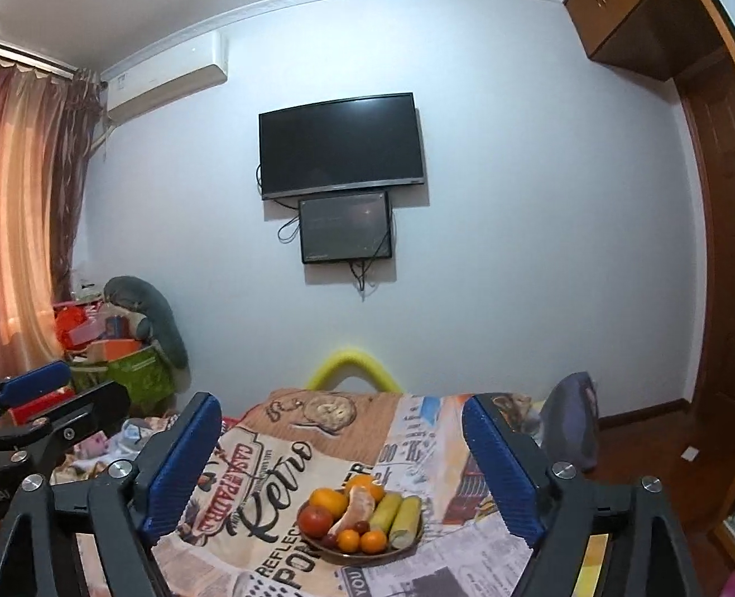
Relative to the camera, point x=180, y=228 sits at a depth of 1.592 m.
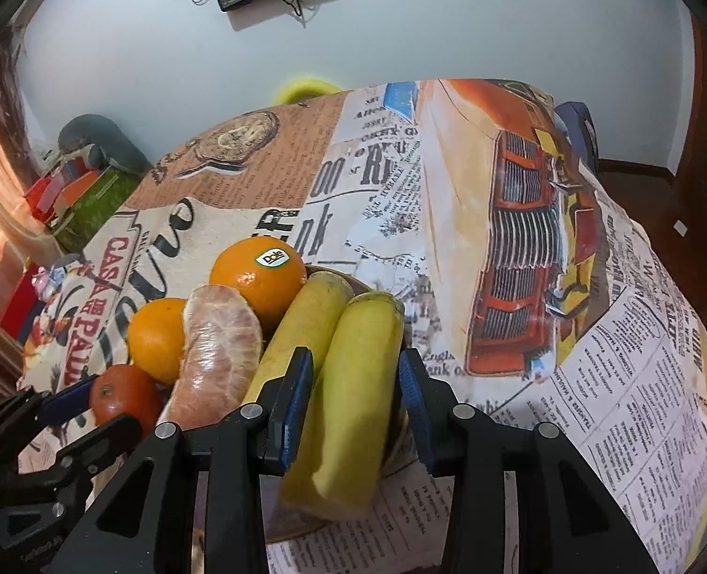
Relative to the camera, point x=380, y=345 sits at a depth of 0.126 m.
